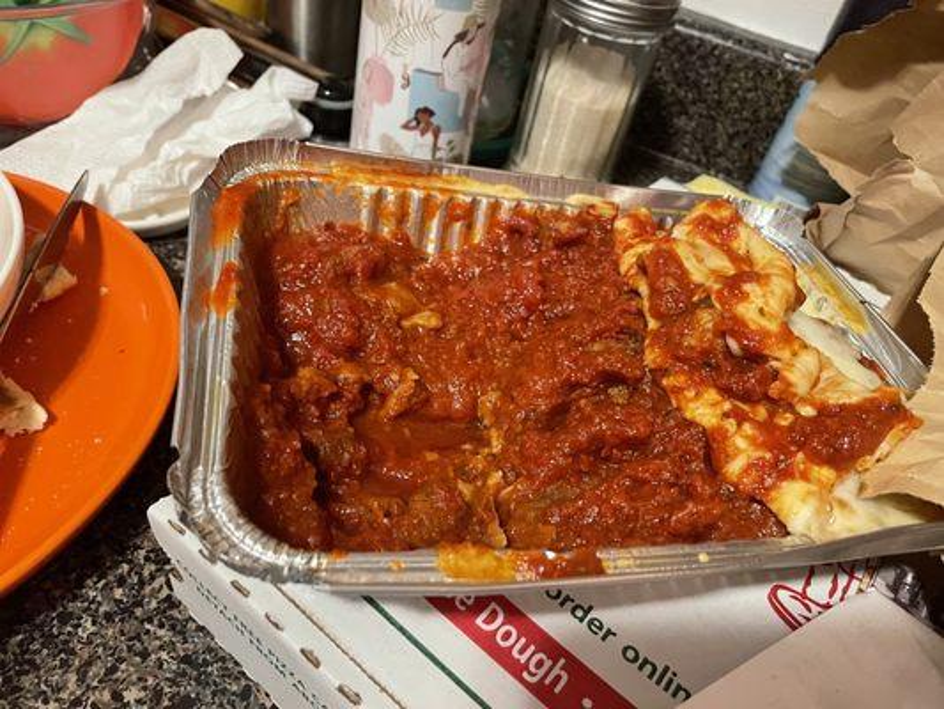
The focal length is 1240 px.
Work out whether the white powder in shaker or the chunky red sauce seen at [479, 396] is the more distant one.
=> The white powder in shaker
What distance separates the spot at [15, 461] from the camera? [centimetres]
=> 47.8 cm
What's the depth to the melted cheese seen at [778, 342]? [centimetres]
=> 50.2 cm
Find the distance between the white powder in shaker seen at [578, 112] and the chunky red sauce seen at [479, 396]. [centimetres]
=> 18.1 cm
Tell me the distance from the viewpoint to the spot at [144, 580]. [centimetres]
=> 48.0 cm
